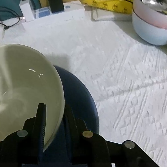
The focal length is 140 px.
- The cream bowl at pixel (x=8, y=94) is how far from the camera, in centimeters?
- ~16.0 cm
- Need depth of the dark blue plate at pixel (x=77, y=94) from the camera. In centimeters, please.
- ~14.7 cm
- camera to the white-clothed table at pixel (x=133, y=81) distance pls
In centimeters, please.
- ~24.3 cm
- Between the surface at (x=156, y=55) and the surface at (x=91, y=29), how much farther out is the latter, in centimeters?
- ~6.0 cm
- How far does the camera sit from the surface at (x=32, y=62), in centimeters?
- ~13.7 cm
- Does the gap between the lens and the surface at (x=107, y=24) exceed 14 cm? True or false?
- True
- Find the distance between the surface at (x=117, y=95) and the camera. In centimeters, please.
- ~23.2 cm
